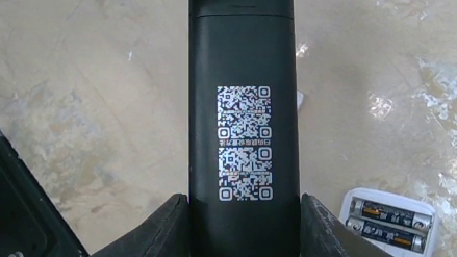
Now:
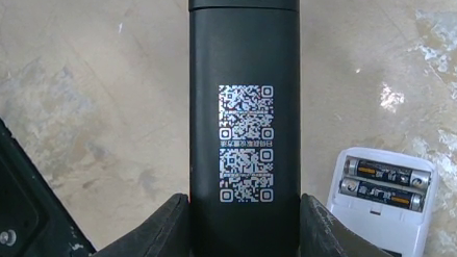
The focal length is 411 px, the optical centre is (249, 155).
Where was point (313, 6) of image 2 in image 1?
[321, 48]
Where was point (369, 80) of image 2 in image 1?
[373, 123]
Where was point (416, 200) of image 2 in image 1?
[418, 241]
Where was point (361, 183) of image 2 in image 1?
[366, 223]
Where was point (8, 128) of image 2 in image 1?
[15, 149]
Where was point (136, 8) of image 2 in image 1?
[146, 38]
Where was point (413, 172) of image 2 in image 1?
[415, 215]
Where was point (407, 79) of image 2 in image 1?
[410, 124]
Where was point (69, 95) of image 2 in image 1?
[77, 119]
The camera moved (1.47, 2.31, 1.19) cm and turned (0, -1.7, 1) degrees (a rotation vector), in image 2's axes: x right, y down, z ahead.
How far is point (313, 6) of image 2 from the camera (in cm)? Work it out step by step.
Match in image 1: (321, 48)
Lens distortion: small
Without the rotation = (321, 48) rotated by (0, 1.7, -1) degrees = (332, 46)
Parallax in y = 46 - 6 = 40 px
Pixels from centre = 46 - 155 = -109 px
Depth = (focal length * move down - pixels from centre * move ahead) / parallax = (411 * 2.31 - (-109) * 1.19) / 40 = (949.41 - (-129.71)) / 40 = 1079.12 / 40 = 27.0 cm
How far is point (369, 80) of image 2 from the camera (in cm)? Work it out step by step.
Match in image 1: (373, 123)
Lens distortion: small
Without the rotation = (373, 123) rotated by (0, 1.7, -1) degrees = (386, 120)
Parallax in y = 120 - 80 = 40 px
Pixels from centre = 120 - 155 = -35 px
Depth = (focal length * move down - pixels from centre * move ahead) / parallax = (411 * 2.31 - (-35) * 1.19) / 40 = (949.41 - (-41.65)) / 40 = 991.06 / 40 = 24.8 cm
